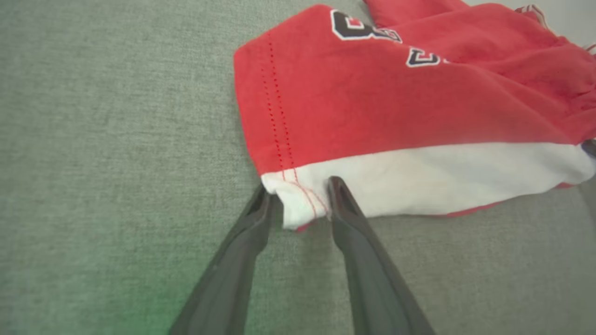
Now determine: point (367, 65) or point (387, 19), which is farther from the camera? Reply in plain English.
Between point (367, 65) and point (387, 19), the one lying at greater depth is point (387, 19).
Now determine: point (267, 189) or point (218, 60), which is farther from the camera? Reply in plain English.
Between point (267, 189) and point (218, 60), the one lying at greater depth is point (218, 60).
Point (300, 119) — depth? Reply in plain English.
The camera is separated from point (300, 119) by 0.119 m.
